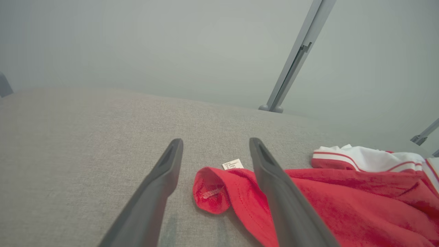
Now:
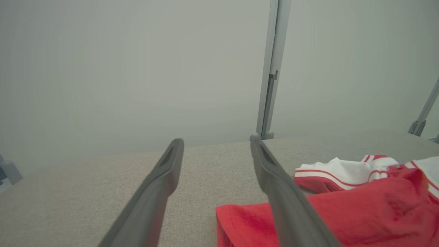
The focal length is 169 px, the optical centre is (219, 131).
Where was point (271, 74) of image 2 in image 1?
[302, 46]
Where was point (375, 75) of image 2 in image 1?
[402, 78]
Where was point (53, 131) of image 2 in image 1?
[52, 50]
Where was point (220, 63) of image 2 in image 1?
[252, 17]
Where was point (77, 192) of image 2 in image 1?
[78, 119]
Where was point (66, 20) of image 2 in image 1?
out of view
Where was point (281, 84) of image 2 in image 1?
[308, 60]
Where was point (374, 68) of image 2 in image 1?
[404, 70]
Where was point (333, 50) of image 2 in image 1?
[374, 37]
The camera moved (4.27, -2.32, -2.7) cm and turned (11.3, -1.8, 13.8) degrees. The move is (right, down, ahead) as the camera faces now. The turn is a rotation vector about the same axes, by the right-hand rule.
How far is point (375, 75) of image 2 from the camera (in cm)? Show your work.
In image 1: (402, 78)
Lens distortion: too large to triangulate
Depth ≈ 74.9 cm
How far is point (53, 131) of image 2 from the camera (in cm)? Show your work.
In image 1: (52, 50)
Lens distortion: too large to triangulate
Depth ≈ 56.6 cm
